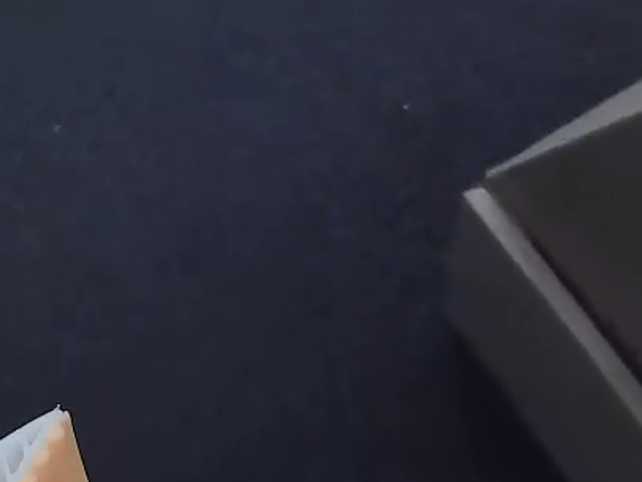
Question: Which is the more faraway one, the point at (219,317) or the point at (544,286)? Use a full sentence.
Answer: Of the point at (219,317) and the point at (544,286), the camera is farther from the point at (219,317).

Question: Which is the more faraway one, the point at (216,62) or the point at (455,294)? Use a full sentence.
Answer: Of the point at (216,62) and the point at (455,294), the camera is farther from the point at (216,62).

Question: Let me know the depth of the point at (311,211). Use a full sentence.
Answer: The point at (311,211) lies at roughly 12.1 inches from the camera.

Question: The point at (29,167) — depth? Use a full sentence.
Answer: The point at (29,167) is at a depth of 12.9 inches.

